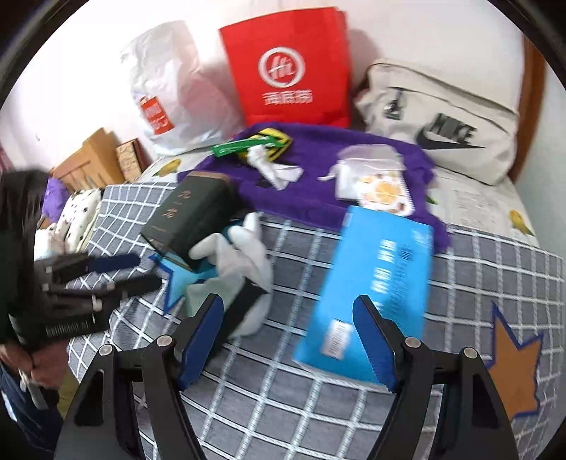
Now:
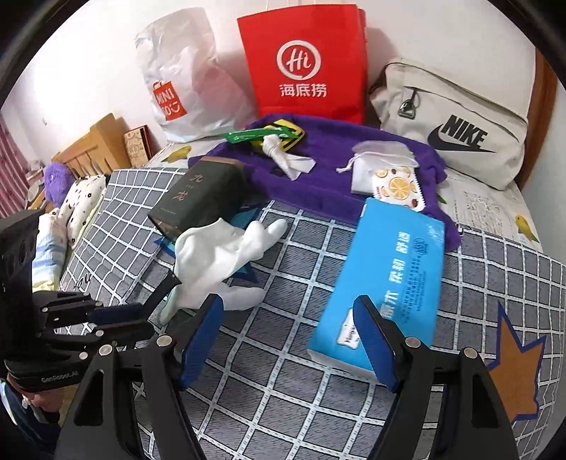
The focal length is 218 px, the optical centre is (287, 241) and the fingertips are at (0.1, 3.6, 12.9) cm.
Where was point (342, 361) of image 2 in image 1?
[330, 370]
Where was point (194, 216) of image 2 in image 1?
[184, 231]
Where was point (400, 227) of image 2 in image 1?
[384, 234]
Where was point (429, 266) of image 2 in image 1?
[415, 273]
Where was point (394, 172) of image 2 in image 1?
[380, 177]
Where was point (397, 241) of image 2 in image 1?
[381, 249]
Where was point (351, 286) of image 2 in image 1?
[337, 294]
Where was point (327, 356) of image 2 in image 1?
[316, 365]
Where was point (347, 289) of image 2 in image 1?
[333, 298]
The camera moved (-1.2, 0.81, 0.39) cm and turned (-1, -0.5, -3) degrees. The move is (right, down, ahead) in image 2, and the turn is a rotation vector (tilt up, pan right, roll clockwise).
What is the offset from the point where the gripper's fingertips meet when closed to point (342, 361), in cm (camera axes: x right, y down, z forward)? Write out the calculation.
Match in image 1: (330, 370)
Lens distortion: too large to triangulate
Estimated depth: about 12.3 cm
Right of the camera: about 3.6 cm
Down from the camera: about 7.8 cm
Offset = (right, down, depth) - fingertips = (3.6, 7.8, 12.3) - (0.1, 3.6, 12.9) = (3.5, 4.2, -0.6) cm
Would the fingertips close on that exact spot? no
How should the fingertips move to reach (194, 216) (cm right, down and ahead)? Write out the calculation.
Match in image 1: (184, 231)
Lens distortion: small
Without the rotation = (184, 231) rotated by (1, 0.5, 3) degrees = (187, 222)
Shift in x = 187 - 194 = -7 px, too small to triangulate
Estimated depth: about 22.0 cm
Right of the camera: about -10.1 cm
Down from the camera: about -2.7 cm
Offset = (right, down, depth) - fingertips = (-10.1, -2.7, 22.0) - (0.1, 3.6, 12.9) = (-10.2, -6.3, 9.1) cm
Would the fingertips close on that exact spot? no
